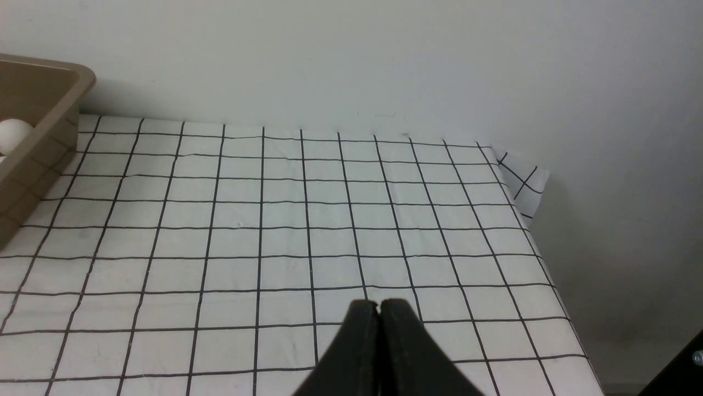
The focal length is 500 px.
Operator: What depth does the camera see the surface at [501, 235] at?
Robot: 53.9 centimetres
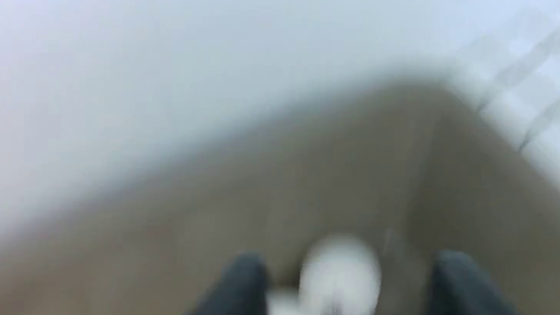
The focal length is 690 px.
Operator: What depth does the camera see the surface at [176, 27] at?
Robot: 27.6 centimetres
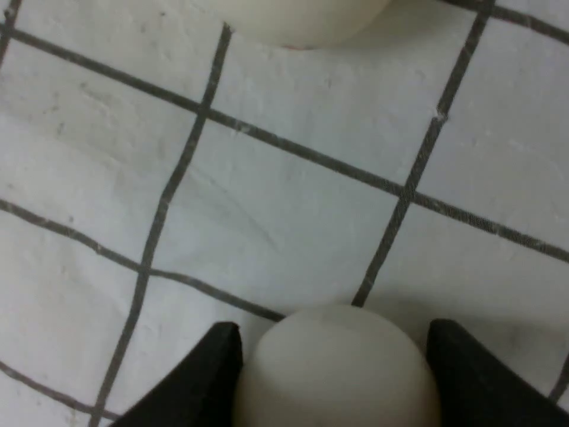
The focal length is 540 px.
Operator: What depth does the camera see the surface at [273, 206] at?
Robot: 11.9 centimetres
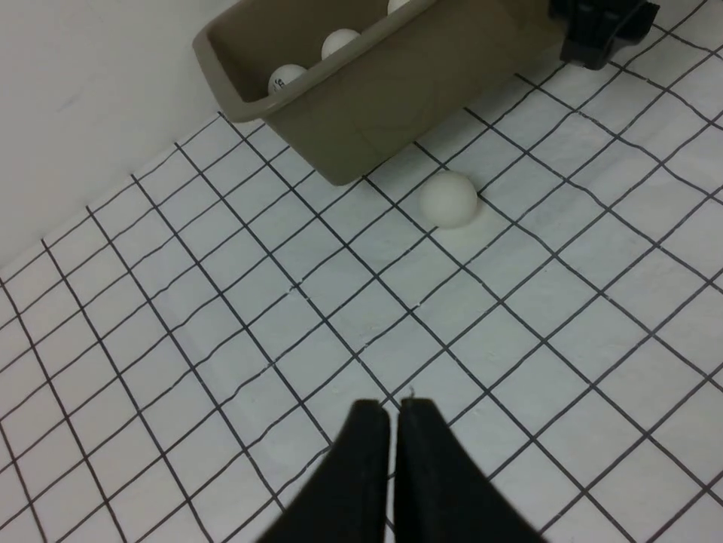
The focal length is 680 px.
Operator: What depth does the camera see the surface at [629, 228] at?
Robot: 43.8 centimetres
